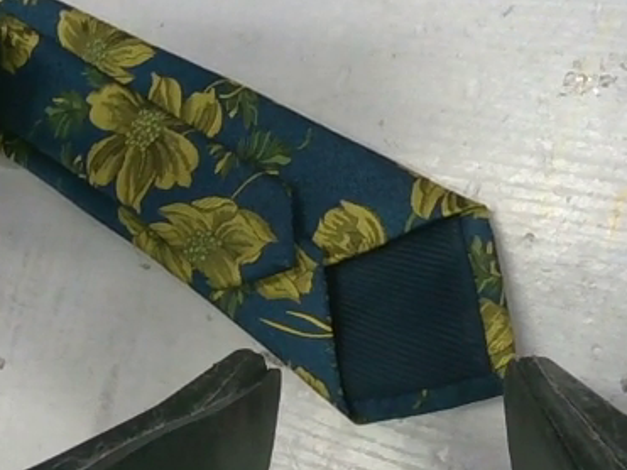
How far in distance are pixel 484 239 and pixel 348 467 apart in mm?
77

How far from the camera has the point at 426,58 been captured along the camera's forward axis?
0.21 metres

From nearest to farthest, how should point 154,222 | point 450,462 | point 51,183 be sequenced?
point 450,462, point 154,222, point 51,183

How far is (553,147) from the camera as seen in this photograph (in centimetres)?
19.5

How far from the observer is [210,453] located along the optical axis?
103 millimetres

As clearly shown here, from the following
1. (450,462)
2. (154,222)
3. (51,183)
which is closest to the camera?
(450,462)

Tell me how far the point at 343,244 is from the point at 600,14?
0.09m

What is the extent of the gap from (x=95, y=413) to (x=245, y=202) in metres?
0.09

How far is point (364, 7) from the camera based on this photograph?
0.734 feet

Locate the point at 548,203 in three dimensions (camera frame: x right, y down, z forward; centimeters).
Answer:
(6.4, -0.9, 19.3)

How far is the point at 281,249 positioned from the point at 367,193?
0.096 ft

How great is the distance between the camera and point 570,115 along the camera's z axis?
0.635ft

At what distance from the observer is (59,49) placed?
0.26m

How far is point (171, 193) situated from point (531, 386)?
0.14m

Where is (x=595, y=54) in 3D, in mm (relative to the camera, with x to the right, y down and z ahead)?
(76, -49, 192)

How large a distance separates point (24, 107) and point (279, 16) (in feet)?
0.31

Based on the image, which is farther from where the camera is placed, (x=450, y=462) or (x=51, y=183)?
(x=51, y=183)

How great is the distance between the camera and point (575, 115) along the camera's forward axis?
0.19 metres

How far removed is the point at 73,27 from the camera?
0.26 metres

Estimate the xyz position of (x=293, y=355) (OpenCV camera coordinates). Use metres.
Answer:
(-0.005, 0.035, 0.213)

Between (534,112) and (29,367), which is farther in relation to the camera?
(29,367)

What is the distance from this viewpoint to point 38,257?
269mm

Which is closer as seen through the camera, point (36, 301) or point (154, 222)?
point (154, 222)
